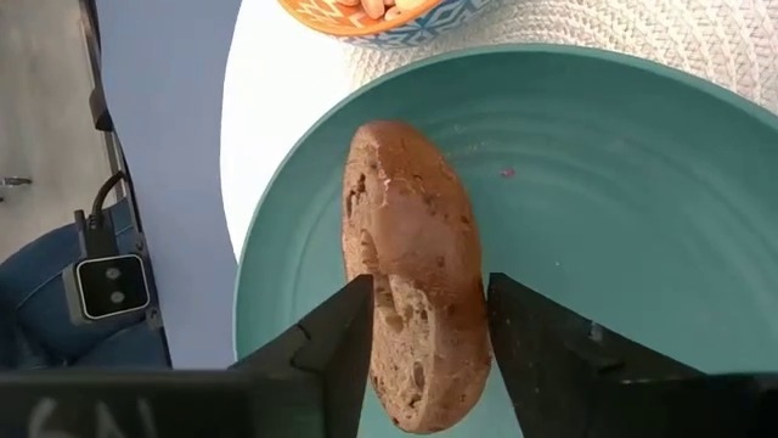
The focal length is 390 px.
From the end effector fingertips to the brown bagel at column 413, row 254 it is 1.8 centimetres.
